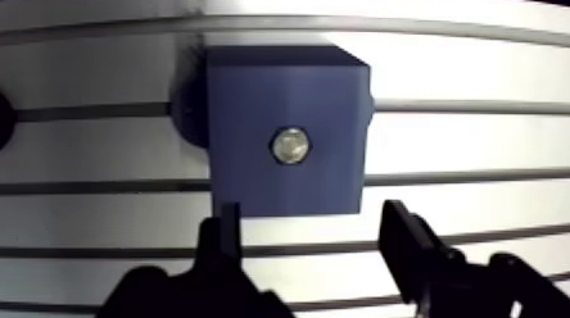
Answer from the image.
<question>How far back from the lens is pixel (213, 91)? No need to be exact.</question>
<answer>213 millimetres</answer>
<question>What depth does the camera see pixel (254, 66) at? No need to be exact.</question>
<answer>213 millimetres</answer>
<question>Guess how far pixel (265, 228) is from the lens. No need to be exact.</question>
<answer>322 millimetres</answer>
